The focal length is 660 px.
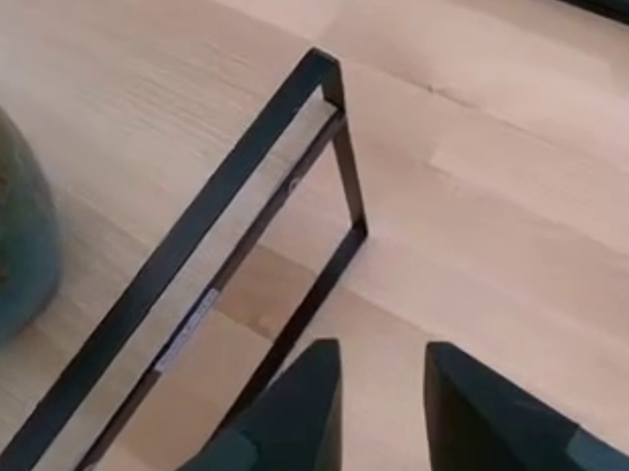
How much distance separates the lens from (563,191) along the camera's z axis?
0.391 metres

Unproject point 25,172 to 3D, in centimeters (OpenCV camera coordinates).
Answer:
(-8.9, -1.9, 20.3)

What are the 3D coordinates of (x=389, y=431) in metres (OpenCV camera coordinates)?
(0.041, 0.107, 0.353)

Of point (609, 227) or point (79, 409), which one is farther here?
point (609, 227)

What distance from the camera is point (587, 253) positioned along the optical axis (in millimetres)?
375

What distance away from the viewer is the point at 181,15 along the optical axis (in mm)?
472

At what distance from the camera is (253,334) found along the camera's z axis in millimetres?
381

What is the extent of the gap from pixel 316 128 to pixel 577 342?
207 millimetres

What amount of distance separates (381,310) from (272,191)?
155 millimetres

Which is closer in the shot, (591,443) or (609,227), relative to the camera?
(591,443)

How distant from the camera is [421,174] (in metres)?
0.405

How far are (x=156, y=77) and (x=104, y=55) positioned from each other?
2.8 centimetres

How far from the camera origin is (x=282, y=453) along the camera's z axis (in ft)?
0.218

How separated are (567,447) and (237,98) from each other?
0.222 m

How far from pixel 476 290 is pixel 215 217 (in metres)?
0.208

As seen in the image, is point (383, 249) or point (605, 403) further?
point (383, 249)

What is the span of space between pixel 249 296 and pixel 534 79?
0.227 m

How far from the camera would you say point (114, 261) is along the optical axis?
24.8 cm

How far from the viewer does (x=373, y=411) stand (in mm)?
358

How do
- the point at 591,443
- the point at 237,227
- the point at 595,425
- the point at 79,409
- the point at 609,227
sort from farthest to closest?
1. the point at 609,227
2. the point at 595,425
3. the point at 237,227
4. the point at 79,409
5. the point at 591,443

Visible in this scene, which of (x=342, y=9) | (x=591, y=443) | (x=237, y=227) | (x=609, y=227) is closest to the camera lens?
(x=591, y=443)

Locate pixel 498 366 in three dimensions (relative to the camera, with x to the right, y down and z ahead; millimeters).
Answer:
(102, 73, 359)

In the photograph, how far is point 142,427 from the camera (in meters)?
0.371
